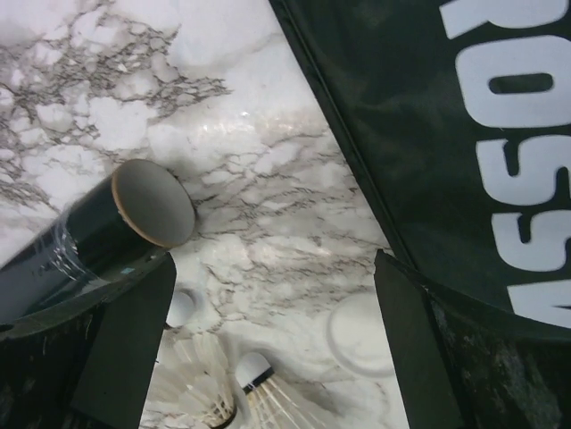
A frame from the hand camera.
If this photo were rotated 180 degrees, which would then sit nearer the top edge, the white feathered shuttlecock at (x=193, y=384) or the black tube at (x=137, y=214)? The white feathered shuttlecock
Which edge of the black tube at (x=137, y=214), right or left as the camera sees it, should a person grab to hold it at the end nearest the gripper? Right
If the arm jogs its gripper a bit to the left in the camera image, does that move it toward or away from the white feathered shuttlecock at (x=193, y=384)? Toward
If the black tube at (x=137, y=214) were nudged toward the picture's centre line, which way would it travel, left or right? Right
